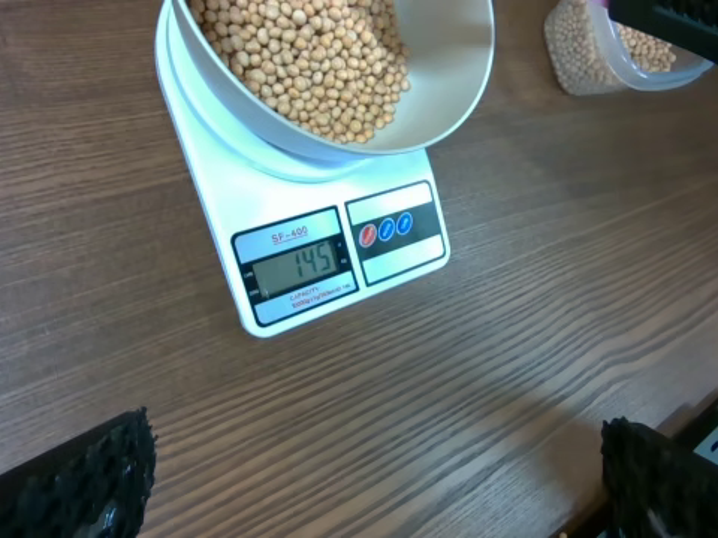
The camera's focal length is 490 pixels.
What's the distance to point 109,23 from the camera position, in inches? Its depth is about 10.8 in.
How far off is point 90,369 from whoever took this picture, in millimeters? Close to 255 mm.
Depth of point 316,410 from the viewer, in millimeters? About 304 mm.
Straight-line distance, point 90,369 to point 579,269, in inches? Roughly 14.8 in.
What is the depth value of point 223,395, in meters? Close to 0.281 m.
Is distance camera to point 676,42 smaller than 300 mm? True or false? True.
